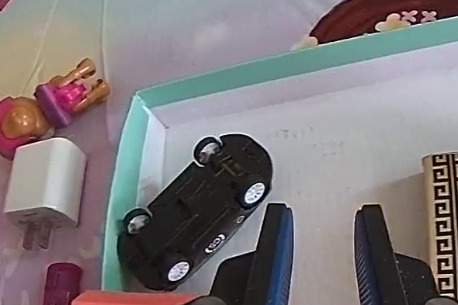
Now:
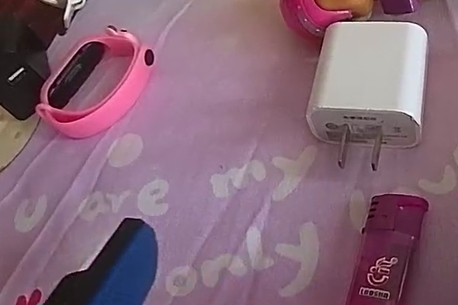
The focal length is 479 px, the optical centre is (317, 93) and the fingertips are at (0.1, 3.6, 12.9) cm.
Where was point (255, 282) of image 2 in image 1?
out of view
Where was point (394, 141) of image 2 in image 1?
[63, 224]
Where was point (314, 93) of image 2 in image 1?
[4, 202]
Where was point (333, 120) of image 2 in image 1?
[19, 218]
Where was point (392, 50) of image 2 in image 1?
[44, 161]
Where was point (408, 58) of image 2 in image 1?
[51, 166]
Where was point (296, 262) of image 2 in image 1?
out of view
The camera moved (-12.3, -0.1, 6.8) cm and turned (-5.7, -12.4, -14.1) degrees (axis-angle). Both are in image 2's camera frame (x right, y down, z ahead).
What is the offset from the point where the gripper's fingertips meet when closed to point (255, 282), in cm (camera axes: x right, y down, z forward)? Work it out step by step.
Match in image 1: out of view, so can't triangulate
Depth ~ 16.1 cm
Right of the camera ~ -2.2 cm
Down from the camera ~ 6.8 cm
Offset = (right, down, depth) - fingertips = (-2.2, 6.8, 16.1) - (0.1, 3.6, 12.9) = (-2.3, 3.2, 3.2) cm
If I closed now, would that point be between the fingertips? no
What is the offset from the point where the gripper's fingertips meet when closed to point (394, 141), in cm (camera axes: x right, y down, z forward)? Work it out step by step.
Match in image 1: (63, 224)
Lens distortion: too large to triangulate
Depth ~ 17.9 cm
Right of the camera = (x - centre x) * depth / focal length = (394 - 317) * 17.9 / 479 = 2.9 cm
Down from the camera = (y - centre y) * depth / focal length = (141 - 93) * 17.9 / 479 = 1.8 cm
Offset = (right, down, depth) - fingertips = (2.9, 1.8, 17.9) - (0.1, 3.6, 12.9) = (2.8, -1.8, 5.0) cm
If I closed now, would that point be between the fingertips? no
